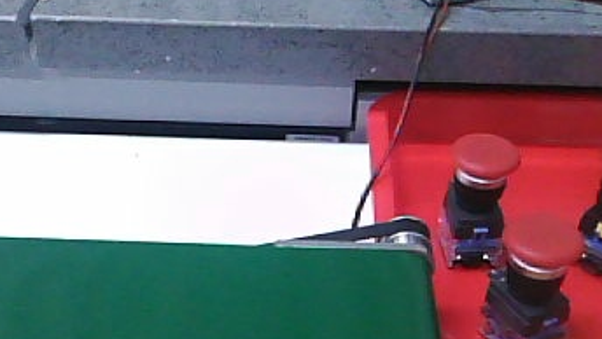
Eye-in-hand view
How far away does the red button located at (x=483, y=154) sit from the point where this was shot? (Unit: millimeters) 473 millimeters from the camera.
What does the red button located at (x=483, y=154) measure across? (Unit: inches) About 1.4 inches.
